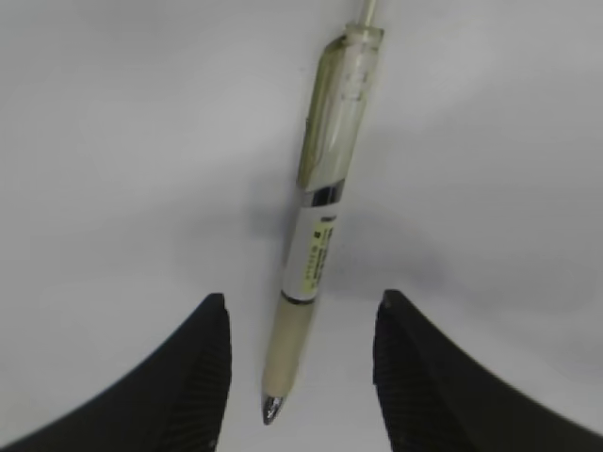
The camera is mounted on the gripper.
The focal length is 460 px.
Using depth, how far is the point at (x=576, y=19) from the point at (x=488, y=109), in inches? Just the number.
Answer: 1.2
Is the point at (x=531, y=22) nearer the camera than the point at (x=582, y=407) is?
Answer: Yes.
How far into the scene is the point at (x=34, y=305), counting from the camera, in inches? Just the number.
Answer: 7.0
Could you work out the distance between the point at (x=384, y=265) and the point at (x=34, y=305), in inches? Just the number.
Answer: 5.3
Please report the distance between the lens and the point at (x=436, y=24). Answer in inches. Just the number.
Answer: 5.0
